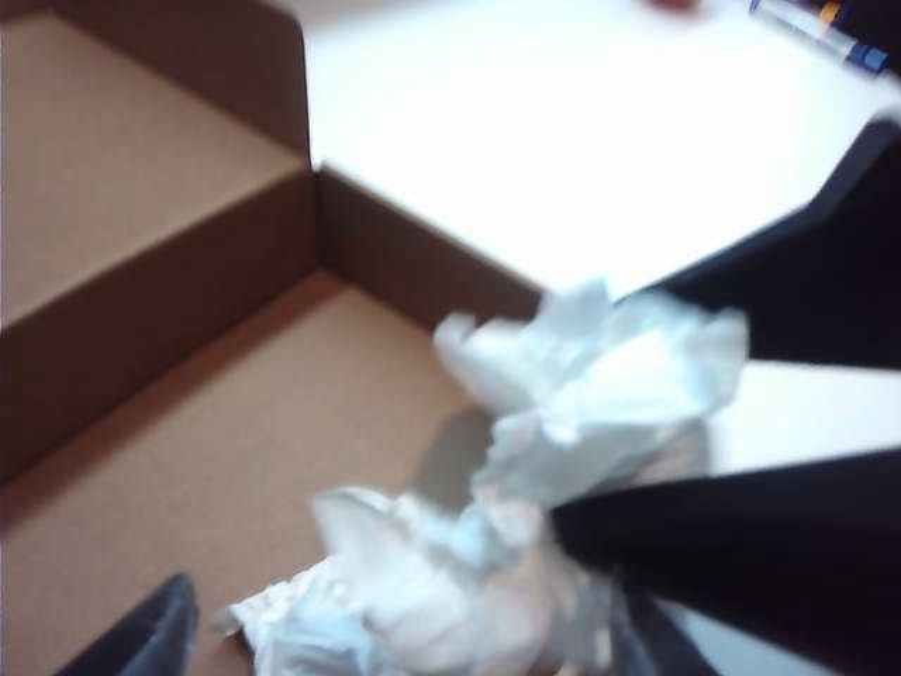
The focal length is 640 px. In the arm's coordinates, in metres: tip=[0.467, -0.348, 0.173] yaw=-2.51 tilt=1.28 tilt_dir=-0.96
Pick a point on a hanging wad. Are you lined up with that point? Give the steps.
Hanging wad: pixel (607, 382)
Spot straight below the gripper: below the image
Offset right in the image ≈ 0.035 m
Offset up in the image ≈ 0.038 m
Image right, in the arm's axes = (cos(yaw), sin(yaw)) = (cos(-2.51), sin(-2.51)) = (-0.807, -0.590)
Image up, in the arm's axes = (-sin(yaw), cos(yaw)) = (0.590, -0.807)
Move = offset right * image right + offset up * image up = 0.035 * (-0.807, -0.590) + 0.038 * (0.590, -0.807) = (-0.006, -0.051) m
Goal = tip + move = (0.467, -0.348) + (-0.006, -0.051) = (0.461, -0.399) m
Length of the move = sqrt((-0.006)^2 + (-0.051)^2) = 0.051 m
Lined up (within 0.02 m)? 0.051 >= 0.02, so no
